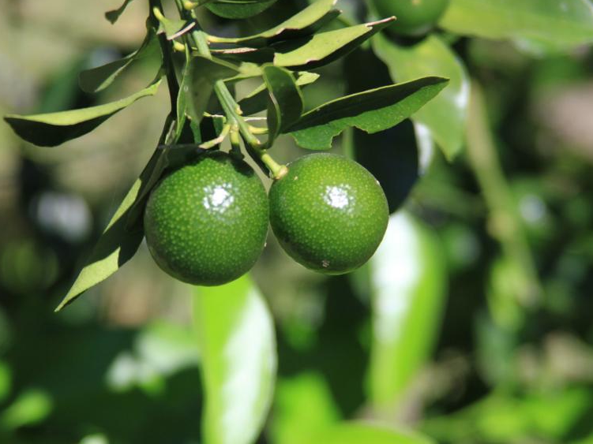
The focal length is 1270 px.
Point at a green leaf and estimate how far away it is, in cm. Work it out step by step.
Location: (403, 307)
Opposite edges: (391, 409), (416, 218)
Apparent span = √((416 - 391)² + (409 - 218)²) = 193 px
True span ≈ 6.3 cm
Distance = focal length × true span / apparent span = 1270 × 6.3 / 193 = 41.5 cm
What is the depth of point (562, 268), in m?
0.554
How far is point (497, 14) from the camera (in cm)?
29.3
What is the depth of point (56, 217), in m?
0.511
